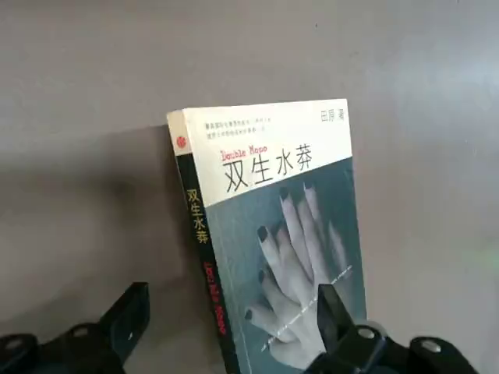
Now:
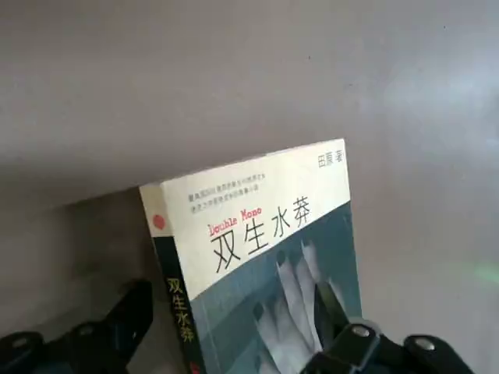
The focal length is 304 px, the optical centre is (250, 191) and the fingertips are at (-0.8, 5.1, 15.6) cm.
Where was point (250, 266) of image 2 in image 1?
[256, 194]
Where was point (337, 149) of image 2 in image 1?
[340, 107]
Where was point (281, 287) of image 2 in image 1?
[283, 218]
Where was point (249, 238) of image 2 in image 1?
[255, 170]
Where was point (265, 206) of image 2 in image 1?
[270, 145]
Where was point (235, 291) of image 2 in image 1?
[242, 211]
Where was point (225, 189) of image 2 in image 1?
[236, 125]
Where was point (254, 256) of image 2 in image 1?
[260, 186]
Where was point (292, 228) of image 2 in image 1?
[295, 170]
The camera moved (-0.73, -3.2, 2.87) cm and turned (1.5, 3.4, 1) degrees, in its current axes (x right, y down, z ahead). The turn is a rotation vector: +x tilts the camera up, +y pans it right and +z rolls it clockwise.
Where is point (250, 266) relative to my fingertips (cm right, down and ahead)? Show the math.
Same point in image 1: (256, 194)
Lens distortion: small
Corrected for the turn = (256, 194) rotated by (-1.5, -3.4, -1) degrees = (238, 202)
Parallax in y = 202 - 266 = -64 px
Pixels from centre = 202 - 191 = 11 px
Depth = (focal length · move down - pixels from centre · move ahead) / parallax = (304 · (-3.2) - 11 · 2.87) / (-64) = (-972.8 - 31.57) / (-64) = -1004.37 / (-64) = 15.7 cm
Right of the camera = (x - centre x) · depth / focal length = (250 - 250) · 15.7 / 304 = 0.0 cm
Down from the camera = (y - centre y) · depth / focal length = (266 - 191) · 15.7 / 304 = 3.9 cm
Offset = (right, down, depth) - fingertips = (0.0, 3.9, 15.7) - (-0.8, 5.1, 15.6) = (0.8, -1.2, 0.1) cm
Is that point where the fingertips would close? maybe
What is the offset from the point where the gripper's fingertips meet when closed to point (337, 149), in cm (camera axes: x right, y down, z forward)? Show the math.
Same point in image 1: (340, 107)
Lens distortion: small
Corrected for the turn = (340, 107) rotated by (-1.5, -3.4, -1) degrees = (319, 115)
Parallax in y = 115 - 149 = -34 px
Pixels from centre = 115 - 191 = -76 px
Depth = (focal length · move down - pixels from centre · move ahead) / parallax = (304 · (-3.2) - (-76) · 2.87) / (-34) = (-972.8 - (-218.12)) / (-34) = -754.68 / (-34) = 22.2 cm
Right of the camera = (x - centre x) · depth / focal length = (337 - 250) · 22.2 / 304 = 6.4 cm
Down from the camera = (y - centre y) · depth / focal length = (149 - 191) · 22.2 / 304 = -3.1 cm
Offset = (right, down, depth) - fingertips = (6.4, -3.1, 22.2) - (-0.8, 5.1, 15.6) = (7.2, -8.2, 6.6) cm
Is that point where the fingertips would close? no
